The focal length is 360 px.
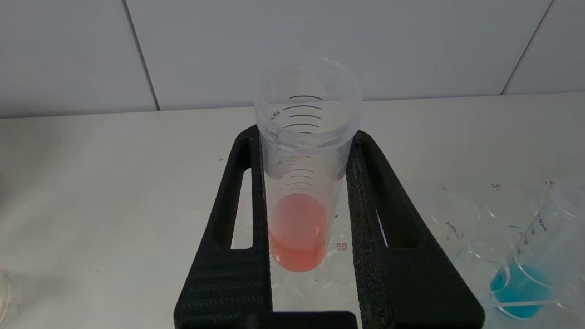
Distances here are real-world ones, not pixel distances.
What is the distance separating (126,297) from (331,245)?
0.161 meters

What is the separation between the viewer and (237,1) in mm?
320

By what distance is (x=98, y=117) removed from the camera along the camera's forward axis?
1.290 feet

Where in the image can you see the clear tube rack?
(457,220)

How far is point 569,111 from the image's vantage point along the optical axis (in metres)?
0.408

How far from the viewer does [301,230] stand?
139mm

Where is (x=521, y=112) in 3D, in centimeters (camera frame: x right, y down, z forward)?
(25.4, -5.8, 40.6)

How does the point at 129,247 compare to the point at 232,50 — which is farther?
the point at 232,50

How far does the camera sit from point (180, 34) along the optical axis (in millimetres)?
338

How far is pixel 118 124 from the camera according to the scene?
385 millimetres

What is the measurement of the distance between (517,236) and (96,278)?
0.337 metres

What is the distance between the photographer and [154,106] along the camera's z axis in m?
0.400

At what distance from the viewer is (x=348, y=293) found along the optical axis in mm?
266

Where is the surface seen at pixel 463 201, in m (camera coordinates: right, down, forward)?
(0.151, 0.032, 0.325)

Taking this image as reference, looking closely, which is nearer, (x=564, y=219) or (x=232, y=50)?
(x=564, y=219)

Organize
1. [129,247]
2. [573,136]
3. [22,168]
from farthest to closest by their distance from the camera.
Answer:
[573,136] > [22,168] > [129,247]

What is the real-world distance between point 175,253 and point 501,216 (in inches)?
10.82
